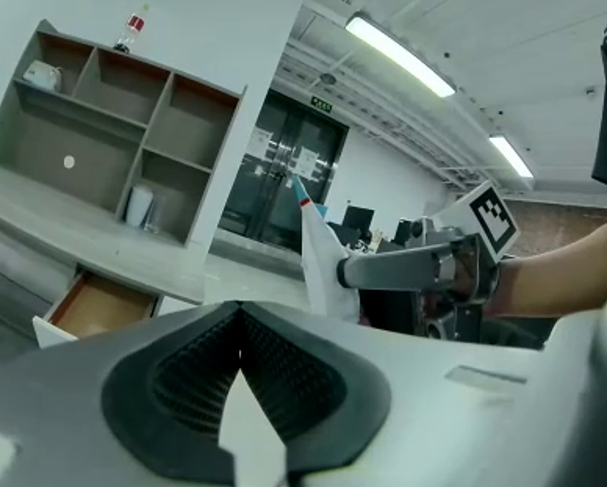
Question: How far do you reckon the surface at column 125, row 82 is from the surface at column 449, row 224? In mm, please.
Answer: 1048 mm

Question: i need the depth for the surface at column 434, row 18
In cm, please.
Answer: 147.0 cm

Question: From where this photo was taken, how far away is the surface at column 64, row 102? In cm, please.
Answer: 48.3 cm

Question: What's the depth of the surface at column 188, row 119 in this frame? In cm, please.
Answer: 72.7 cm

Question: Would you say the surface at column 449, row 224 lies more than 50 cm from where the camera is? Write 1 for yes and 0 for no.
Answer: 0

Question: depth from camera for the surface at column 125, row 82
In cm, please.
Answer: 58.2 cm

